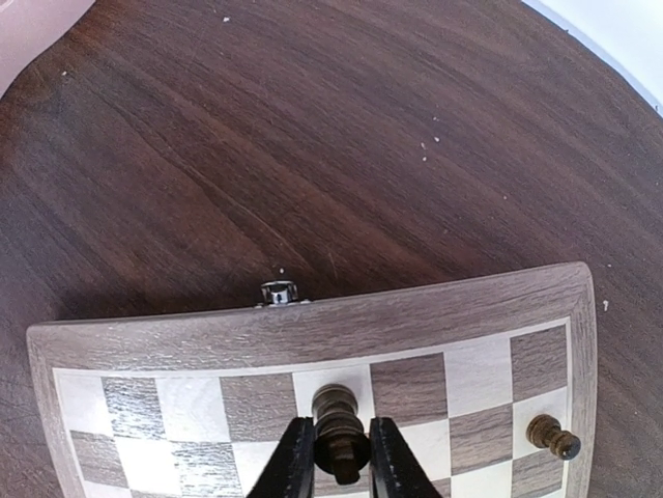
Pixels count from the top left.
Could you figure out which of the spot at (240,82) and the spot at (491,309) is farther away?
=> The spot at (240,82).
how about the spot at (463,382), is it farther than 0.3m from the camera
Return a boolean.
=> False
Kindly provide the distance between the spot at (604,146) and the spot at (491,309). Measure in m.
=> About 0.141m.
